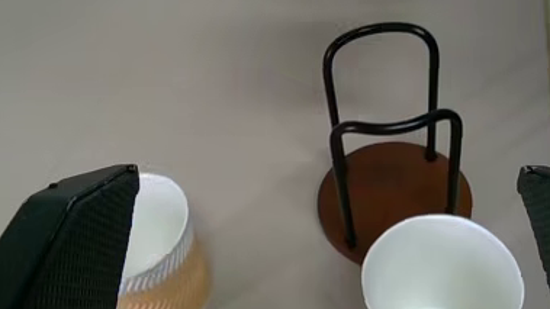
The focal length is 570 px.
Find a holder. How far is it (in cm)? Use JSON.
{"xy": [396, 182], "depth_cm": 39.9}
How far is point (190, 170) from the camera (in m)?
0.452
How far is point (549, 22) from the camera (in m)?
0.490
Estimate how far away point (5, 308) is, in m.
0.060
